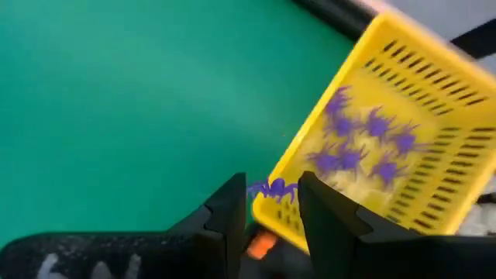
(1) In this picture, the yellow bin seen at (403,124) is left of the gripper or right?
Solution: right
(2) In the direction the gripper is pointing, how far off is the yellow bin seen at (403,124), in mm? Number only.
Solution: 95
